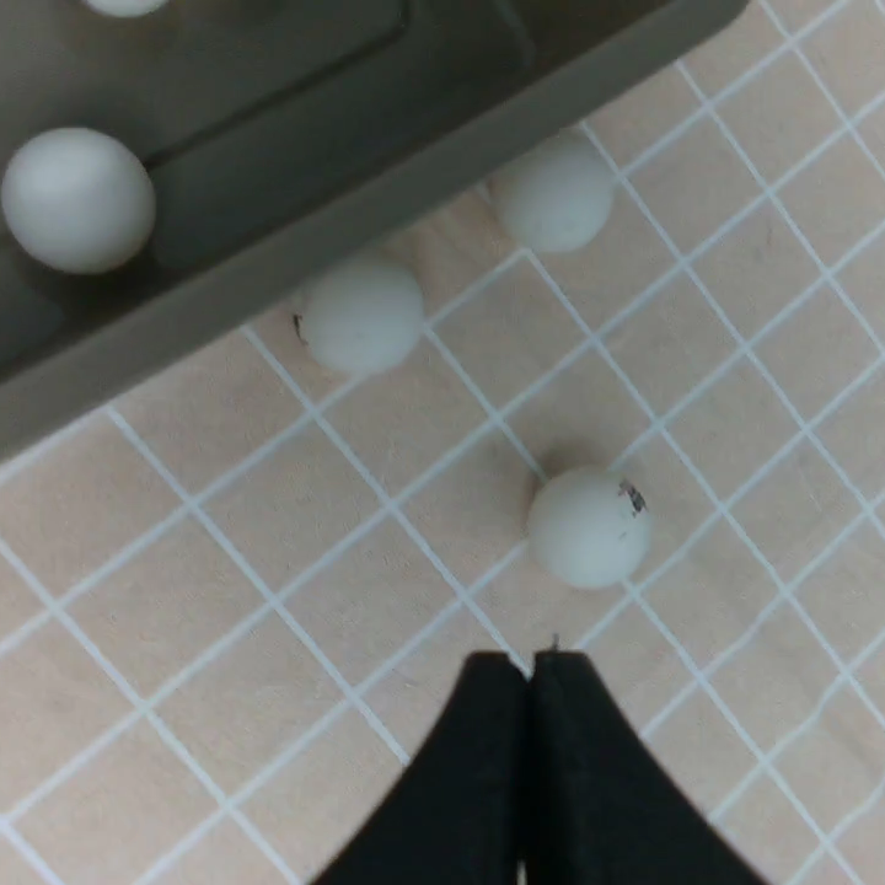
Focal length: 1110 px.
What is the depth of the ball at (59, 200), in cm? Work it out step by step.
True size ~ 4.0 cm
Edge pixels: (1, 200), (154, 200)
Size in the image = 154 - 1 = 153 px
Depth = focal length * true size / size in the image = 1110 * 4.0 / 153 = 29.0 cm
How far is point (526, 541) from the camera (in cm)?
37.3
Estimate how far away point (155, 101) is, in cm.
34.3
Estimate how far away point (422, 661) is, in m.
0.357
